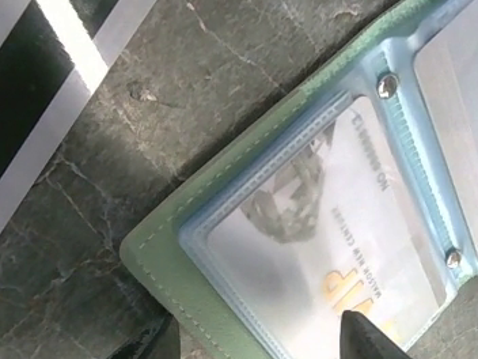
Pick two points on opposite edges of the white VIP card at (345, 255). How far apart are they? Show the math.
True size ≈ 5.9 cm
Opposite edges: (253, 330), (413, 201)
Size in pixels = √((413 − 253)² + (330 − 201)²) = 206 px
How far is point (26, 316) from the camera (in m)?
0.130
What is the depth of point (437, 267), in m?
0.187
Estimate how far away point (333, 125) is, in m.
0.143
